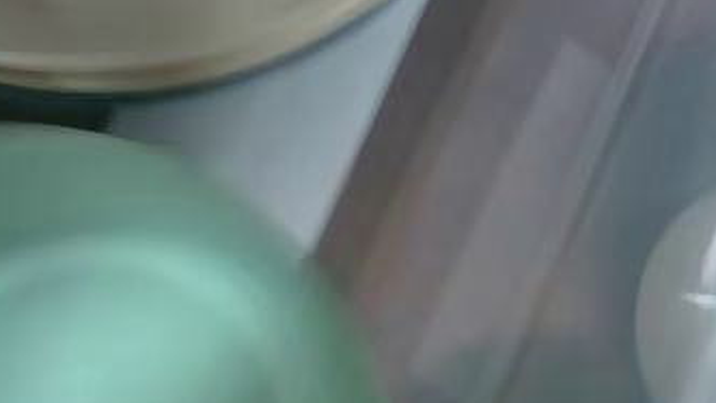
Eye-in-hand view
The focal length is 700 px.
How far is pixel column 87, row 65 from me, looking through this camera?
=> 133 mm
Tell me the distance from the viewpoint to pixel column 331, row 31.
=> 147 mm
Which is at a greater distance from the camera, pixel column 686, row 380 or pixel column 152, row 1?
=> Pixel column 686, row 380
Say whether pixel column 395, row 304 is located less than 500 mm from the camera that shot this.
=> Yes
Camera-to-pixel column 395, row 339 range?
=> 222 mm
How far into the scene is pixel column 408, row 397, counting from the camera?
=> 221 mm
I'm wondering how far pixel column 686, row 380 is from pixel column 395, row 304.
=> 102 mm
